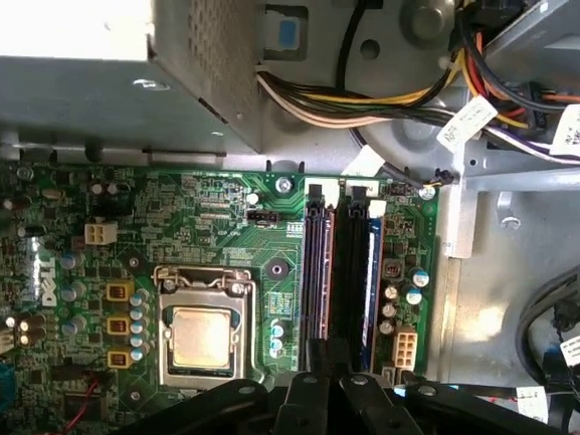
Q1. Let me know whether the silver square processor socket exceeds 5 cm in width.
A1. no

